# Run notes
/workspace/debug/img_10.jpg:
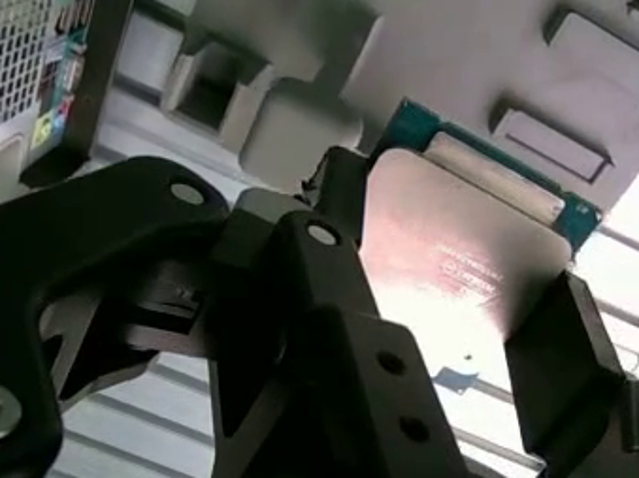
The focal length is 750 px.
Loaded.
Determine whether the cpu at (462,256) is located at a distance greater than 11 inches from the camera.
no

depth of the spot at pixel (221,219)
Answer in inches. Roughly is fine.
4

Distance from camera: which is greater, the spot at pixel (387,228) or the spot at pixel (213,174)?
spot at pixel (213,174)

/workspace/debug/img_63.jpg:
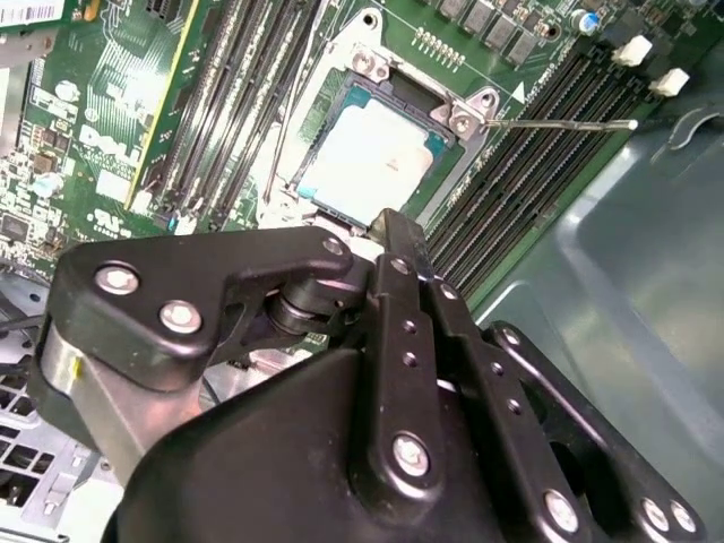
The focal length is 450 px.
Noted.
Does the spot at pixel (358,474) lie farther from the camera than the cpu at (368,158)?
no

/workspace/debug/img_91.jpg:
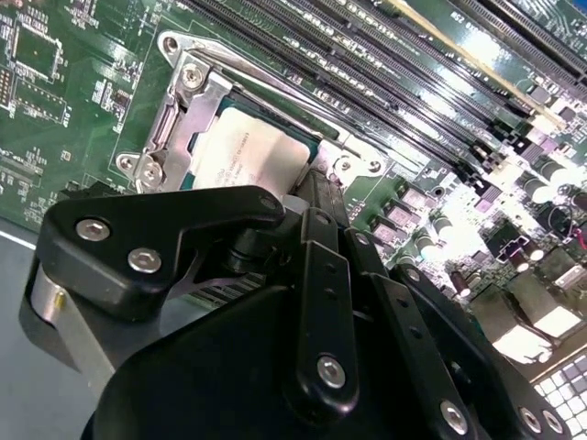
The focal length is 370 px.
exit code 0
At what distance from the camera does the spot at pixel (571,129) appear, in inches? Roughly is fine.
6

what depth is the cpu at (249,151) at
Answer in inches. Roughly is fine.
6

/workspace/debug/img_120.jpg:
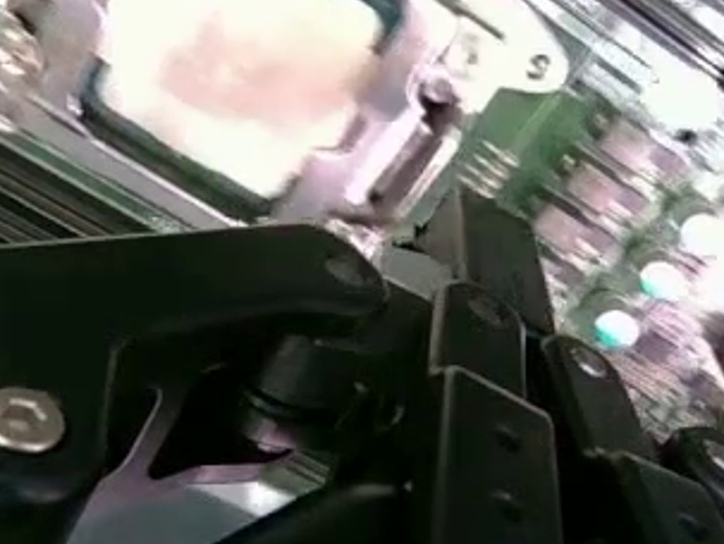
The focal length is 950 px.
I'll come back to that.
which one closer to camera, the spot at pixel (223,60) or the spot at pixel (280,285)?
spot at pixel (280,285)

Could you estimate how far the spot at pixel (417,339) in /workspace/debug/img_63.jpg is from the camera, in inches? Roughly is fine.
4

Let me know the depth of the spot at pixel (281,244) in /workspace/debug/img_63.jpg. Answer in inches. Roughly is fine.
4

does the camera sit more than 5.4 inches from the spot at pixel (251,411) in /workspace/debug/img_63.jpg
no

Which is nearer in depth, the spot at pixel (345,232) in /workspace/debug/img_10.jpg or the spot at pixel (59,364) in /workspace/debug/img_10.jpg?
spot at pixel (59,364) in /workspace/debug/img_10.jpg

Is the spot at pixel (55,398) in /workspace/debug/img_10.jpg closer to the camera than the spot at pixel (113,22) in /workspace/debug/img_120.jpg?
yes

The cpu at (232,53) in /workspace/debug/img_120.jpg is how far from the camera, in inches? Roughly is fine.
7

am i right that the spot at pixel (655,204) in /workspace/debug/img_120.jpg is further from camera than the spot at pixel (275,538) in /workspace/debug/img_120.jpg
yes

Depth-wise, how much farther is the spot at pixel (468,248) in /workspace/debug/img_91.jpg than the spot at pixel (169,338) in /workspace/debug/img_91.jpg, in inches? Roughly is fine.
4

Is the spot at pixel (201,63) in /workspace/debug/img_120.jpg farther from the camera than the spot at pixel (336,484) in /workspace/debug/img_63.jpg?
yes

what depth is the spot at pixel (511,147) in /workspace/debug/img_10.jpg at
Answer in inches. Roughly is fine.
13

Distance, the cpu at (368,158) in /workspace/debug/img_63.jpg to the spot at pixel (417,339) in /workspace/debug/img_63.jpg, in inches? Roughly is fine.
4

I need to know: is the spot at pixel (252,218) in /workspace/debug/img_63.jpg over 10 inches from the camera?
no

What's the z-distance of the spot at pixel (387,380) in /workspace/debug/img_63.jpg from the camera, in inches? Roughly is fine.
3

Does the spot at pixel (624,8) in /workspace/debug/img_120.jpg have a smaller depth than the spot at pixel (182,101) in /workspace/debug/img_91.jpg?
no

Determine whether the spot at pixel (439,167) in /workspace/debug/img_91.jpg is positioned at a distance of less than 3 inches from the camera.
no

